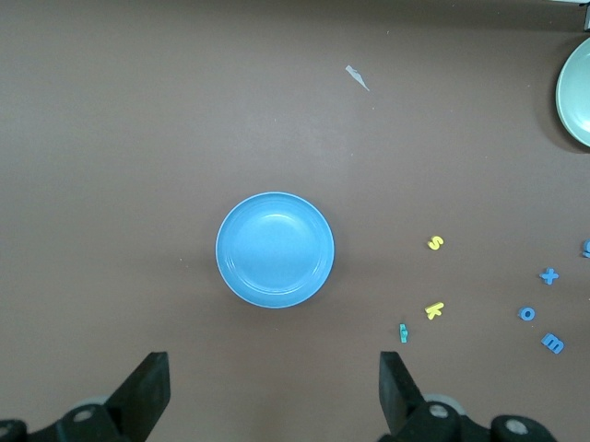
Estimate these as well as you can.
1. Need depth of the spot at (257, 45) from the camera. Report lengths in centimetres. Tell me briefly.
Roughly 58.6 centimetres from the viewpoint.
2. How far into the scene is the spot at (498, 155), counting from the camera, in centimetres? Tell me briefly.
61.6 centimetres.
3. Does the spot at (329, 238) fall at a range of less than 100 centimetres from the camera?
Yes
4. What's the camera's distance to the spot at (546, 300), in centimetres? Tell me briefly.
Somewhere near 64.7 centimetres.
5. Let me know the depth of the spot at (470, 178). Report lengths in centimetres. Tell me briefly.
It's roughly 61.9 centimetres from the lens.
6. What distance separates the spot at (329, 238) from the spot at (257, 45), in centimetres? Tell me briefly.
Roughly 34.0 centimetres.
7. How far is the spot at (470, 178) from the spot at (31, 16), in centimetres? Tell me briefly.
Just about 77.2 centimetres.
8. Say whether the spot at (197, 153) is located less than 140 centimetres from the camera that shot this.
Yes
